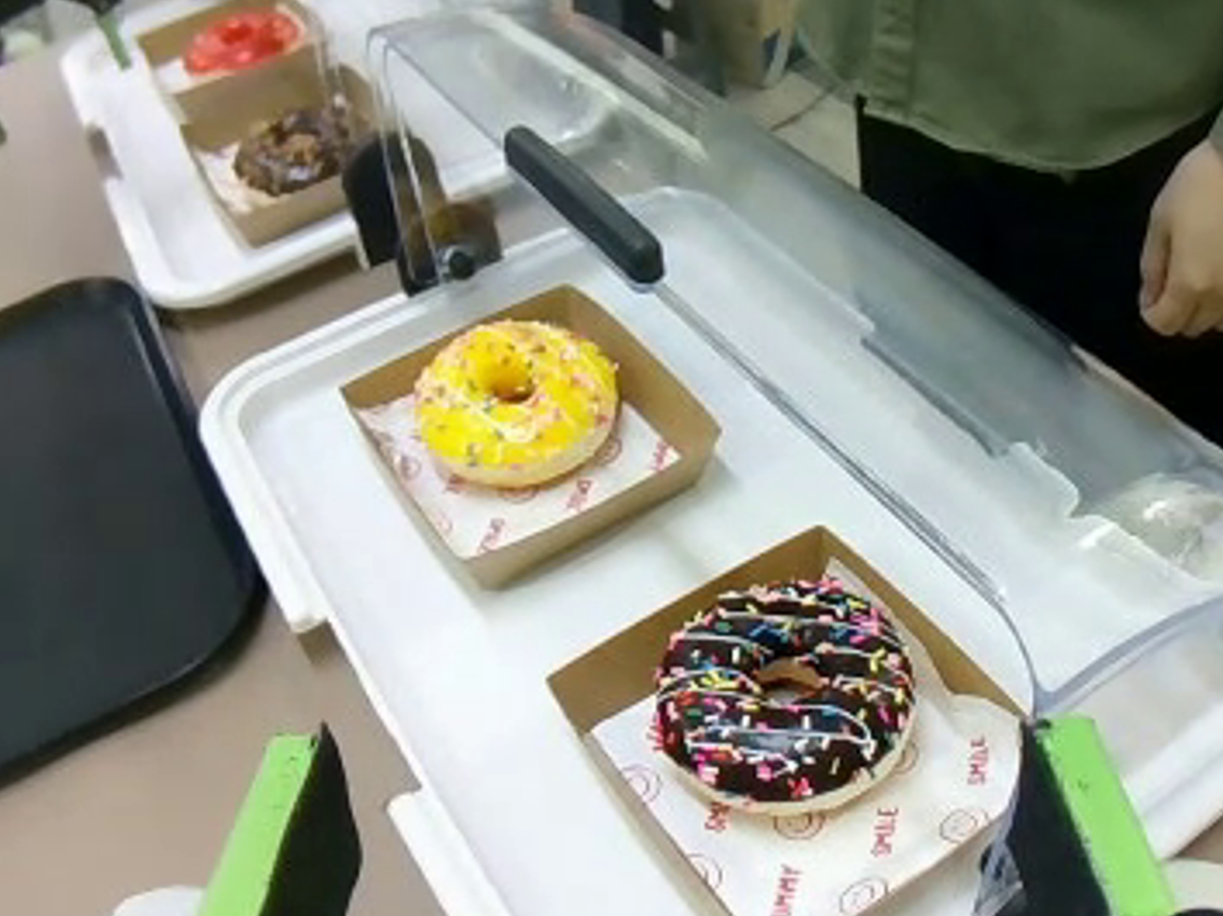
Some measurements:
(1) From this photo, how wide is the yellow donut?
Solution: 4 inches
(2) Work out how far the yellow donut is from the camera's viewpoint.
Solution: 23 inches
